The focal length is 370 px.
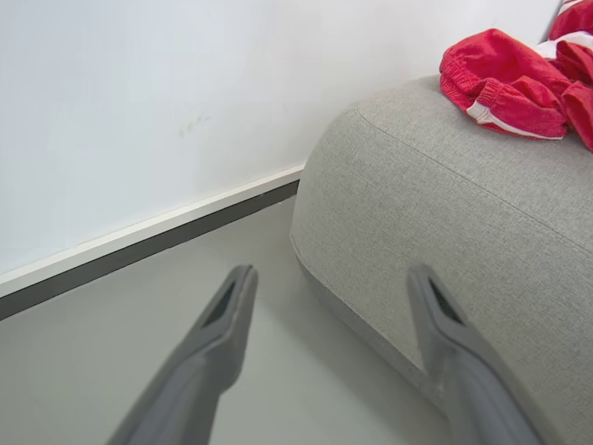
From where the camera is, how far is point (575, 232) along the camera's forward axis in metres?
0.295

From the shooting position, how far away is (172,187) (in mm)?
603

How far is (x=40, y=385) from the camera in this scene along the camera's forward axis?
45.6cm

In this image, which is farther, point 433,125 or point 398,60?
point 398,60

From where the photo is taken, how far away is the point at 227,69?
554 millimetres

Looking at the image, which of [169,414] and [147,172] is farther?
[147,172]

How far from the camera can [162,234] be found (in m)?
0.635

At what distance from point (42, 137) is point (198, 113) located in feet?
0.658

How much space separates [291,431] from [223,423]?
0.281 feet

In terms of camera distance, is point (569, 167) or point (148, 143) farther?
point (148, 143)

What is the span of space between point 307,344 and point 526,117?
1.342 feet

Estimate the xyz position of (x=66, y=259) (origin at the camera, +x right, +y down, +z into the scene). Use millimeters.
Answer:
(-318, 53, 529)

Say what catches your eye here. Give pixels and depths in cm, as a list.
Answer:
- dark skirting (63, 280): 55.0 cm
- clothing (557, 84): 35.3 cm
- grey seat (557, 260): 29.3 cm

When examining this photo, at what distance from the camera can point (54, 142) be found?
0.449 meters

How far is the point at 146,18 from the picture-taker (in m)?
0.445

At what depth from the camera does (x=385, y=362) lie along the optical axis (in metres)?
0.542

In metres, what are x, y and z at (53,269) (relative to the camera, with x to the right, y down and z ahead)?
(-0.333, 0.066, 0.522)

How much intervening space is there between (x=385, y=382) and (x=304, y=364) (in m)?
0.121
